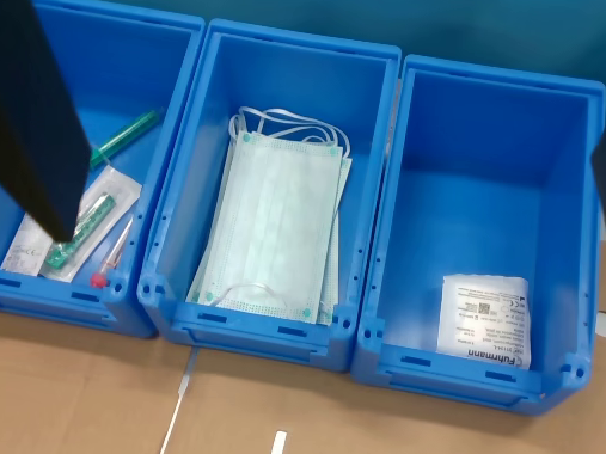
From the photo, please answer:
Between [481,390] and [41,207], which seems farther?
[481,390]

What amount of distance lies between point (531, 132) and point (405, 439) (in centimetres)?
26.3

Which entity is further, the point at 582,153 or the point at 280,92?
the point at 280,92

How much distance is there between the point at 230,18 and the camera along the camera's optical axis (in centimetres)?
68.0

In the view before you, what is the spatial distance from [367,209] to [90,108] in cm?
31.8

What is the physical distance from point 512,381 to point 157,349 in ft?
0.895

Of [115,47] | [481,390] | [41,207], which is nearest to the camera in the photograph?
[41,207]

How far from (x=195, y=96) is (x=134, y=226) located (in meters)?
0.120

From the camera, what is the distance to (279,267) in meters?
0.604

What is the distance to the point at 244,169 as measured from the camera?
64.7 centimetres

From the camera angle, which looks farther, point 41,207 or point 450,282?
point 450,282

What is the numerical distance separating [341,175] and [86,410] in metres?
0.285

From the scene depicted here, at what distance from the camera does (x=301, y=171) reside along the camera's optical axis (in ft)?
2.130

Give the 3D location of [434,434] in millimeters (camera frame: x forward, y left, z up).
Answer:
(553, -99, -156)

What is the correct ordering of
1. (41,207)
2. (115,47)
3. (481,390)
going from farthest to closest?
1. (115,47)
2. (481,390)
3. (41,207)

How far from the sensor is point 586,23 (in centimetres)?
62.0

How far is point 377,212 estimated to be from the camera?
0.532m

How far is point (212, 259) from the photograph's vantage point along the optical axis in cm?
60.5

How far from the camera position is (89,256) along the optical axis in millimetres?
624

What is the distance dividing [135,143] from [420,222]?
0.266m

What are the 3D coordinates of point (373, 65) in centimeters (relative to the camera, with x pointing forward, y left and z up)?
(58.6, -5.6, 12.8)

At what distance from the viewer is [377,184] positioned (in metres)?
0.526

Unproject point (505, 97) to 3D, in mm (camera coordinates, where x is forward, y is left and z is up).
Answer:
(564, -154, 99)
